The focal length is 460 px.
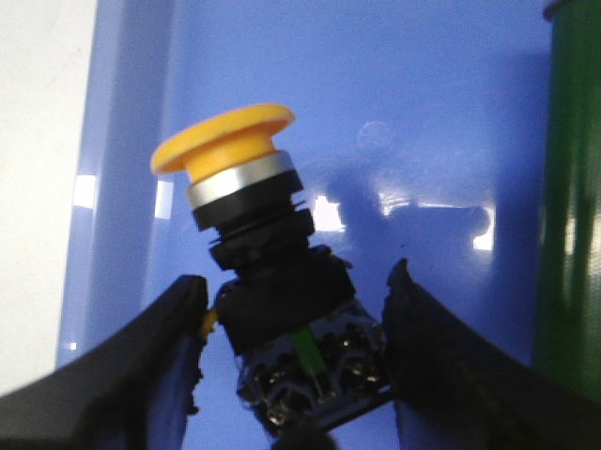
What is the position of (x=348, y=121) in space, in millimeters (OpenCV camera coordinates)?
(22, -38, 213)

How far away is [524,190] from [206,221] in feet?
0.45

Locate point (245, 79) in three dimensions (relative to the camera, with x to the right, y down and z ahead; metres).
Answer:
(-0.028, -0.062, 0.230)

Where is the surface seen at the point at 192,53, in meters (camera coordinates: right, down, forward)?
(-0.056, -0.078, 0.239)

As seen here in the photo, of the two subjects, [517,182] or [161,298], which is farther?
[517,182]

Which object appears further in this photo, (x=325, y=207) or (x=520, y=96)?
(x=325, y=207)

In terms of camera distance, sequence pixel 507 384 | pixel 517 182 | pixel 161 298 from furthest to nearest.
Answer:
pixel 517 182 > pixel 161 298 > pixel 507 384

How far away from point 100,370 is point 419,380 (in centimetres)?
6.2

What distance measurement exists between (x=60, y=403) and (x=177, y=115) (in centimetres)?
19.3

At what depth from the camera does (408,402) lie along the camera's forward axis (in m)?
0.10

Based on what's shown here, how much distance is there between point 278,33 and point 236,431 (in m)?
0.19

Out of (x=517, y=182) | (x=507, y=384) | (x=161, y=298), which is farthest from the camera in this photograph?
(x=517, y=182)

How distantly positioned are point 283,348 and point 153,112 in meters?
0.17

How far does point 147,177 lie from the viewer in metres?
0.23

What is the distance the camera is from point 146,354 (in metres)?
0.08

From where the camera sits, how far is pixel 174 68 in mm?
239

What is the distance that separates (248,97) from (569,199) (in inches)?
5.99

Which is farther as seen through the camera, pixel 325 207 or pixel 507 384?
pixel 325 207

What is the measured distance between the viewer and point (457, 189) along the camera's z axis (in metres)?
0.20

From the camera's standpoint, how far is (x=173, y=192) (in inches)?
9.23

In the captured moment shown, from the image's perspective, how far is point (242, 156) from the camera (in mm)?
113

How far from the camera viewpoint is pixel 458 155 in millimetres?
197

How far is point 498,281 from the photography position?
18.9cm
